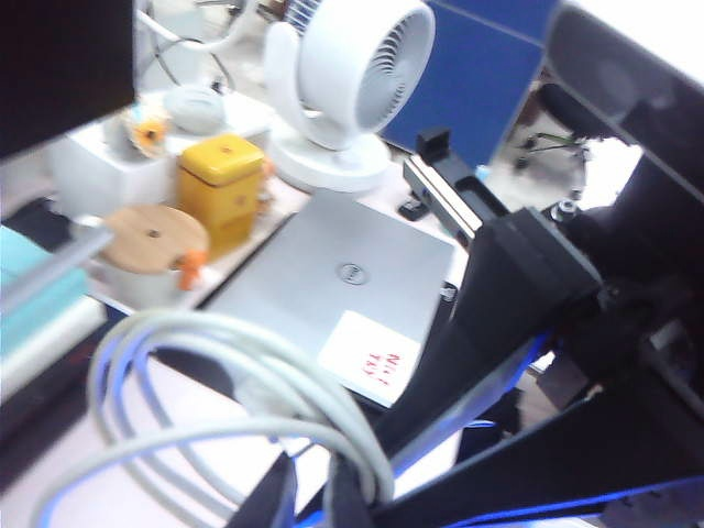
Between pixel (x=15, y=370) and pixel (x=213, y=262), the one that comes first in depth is pixel (x=15, y=370).
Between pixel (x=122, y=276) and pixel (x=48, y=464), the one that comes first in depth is pixel (x=48, y=464).
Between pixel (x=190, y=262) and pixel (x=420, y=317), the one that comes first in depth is pixel (x=190, y=262).
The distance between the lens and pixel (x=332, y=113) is 70.6 cm.
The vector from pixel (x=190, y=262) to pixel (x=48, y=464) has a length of 20.0 cm.
